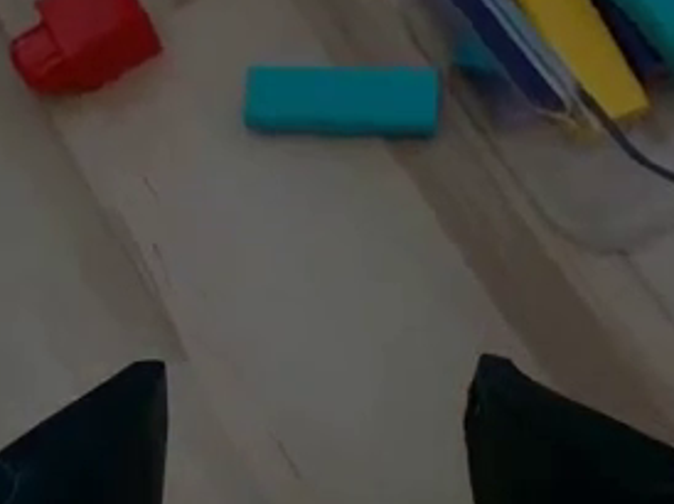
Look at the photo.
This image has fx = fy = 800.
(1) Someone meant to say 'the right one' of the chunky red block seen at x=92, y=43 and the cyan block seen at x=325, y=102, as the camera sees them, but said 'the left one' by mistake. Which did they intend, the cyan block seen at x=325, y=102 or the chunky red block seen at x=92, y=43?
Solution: the cyan block
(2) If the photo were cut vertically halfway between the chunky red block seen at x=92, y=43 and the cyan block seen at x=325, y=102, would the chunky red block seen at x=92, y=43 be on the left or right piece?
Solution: left
